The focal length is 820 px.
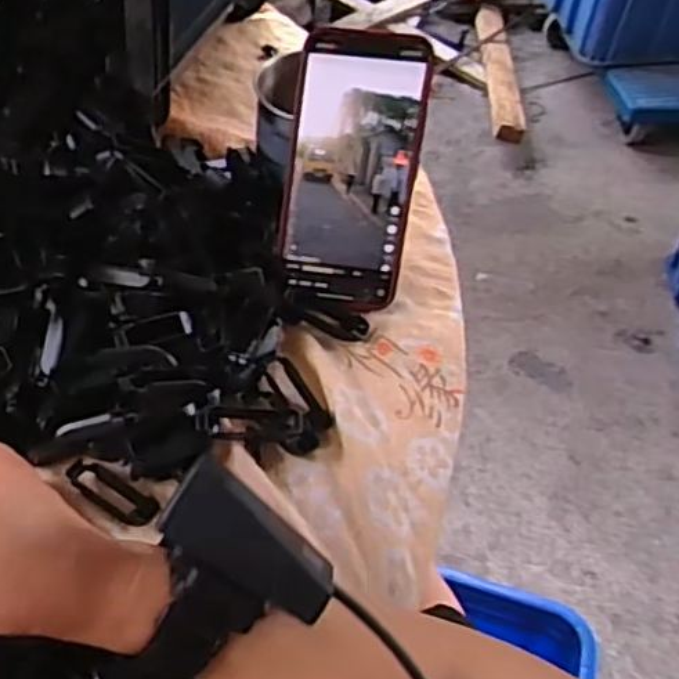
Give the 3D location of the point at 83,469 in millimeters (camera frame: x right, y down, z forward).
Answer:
(-139, 71, 423)

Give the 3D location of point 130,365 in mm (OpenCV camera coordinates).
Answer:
(-116, 15, 439)

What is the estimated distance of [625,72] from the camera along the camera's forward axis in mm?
2286

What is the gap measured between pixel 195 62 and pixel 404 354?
0.38m

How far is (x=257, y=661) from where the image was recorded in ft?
1.05

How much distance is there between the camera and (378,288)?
535 millimetres

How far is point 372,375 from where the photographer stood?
0.50 meters

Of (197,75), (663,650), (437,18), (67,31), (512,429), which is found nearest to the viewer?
(67,31)

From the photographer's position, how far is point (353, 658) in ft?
1.04

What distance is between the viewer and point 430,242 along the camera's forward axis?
60.1 cm

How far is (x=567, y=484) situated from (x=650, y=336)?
46.3cm

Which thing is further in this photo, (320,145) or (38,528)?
(320,145)

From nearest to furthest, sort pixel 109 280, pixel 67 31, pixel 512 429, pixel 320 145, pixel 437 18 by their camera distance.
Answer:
pixel 109 280
pixel 320 145
pixel 67 31
pixel 512 429
pixel 437 18

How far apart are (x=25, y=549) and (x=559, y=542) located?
1263 mm

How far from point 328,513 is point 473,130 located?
6.478ft

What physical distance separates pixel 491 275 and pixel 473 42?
94.9 cm

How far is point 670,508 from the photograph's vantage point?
154.2 cm

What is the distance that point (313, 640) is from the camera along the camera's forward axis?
31.7 cm

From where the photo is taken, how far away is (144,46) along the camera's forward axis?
0.52m

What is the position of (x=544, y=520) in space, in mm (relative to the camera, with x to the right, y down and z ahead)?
(336, 313, 1461)

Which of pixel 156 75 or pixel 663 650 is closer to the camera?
pixel 156 75

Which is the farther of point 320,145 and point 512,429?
point 512,429

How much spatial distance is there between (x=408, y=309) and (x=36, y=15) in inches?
14.25
